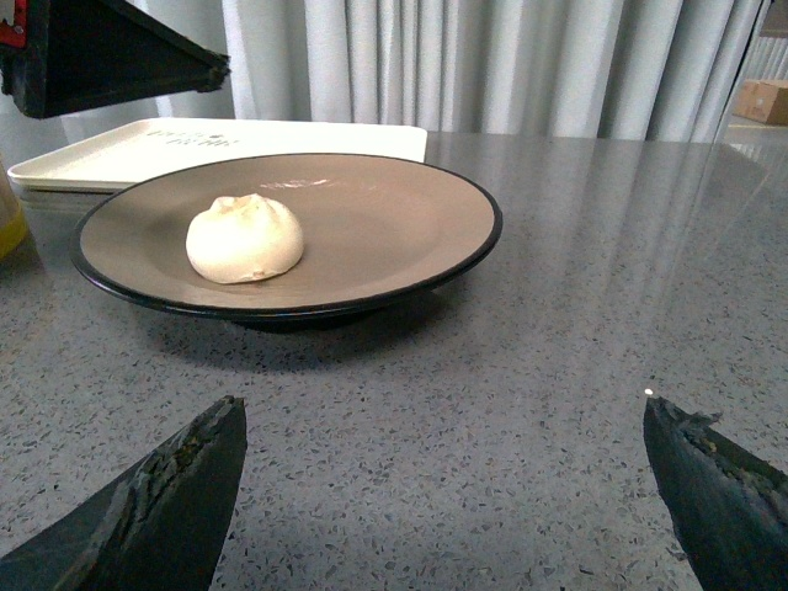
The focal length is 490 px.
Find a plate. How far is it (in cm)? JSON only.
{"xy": [392, 227], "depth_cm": 30.7}
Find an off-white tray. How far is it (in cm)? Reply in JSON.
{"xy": [140, 150], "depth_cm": 57.1}
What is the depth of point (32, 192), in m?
0.44
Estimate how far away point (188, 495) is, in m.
0.08
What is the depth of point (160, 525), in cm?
7.0
